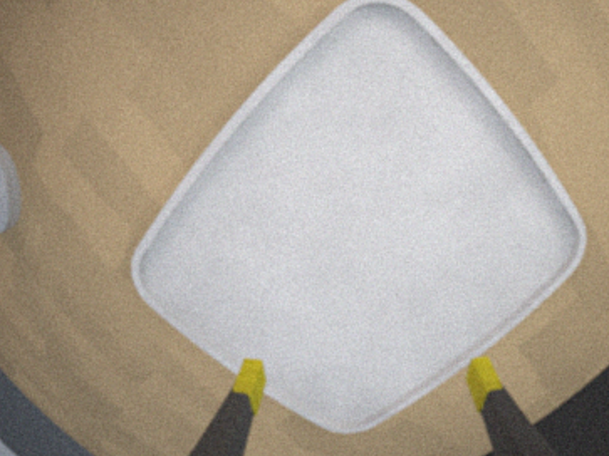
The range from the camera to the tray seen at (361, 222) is 22.0 cm.
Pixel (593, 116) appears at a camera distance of 17.4 cm.
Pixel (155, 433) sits 34.4 cm from the camera.
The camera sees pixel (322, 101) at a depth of 19.7 cm.
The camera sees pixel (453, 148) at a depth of 19.6 cm.
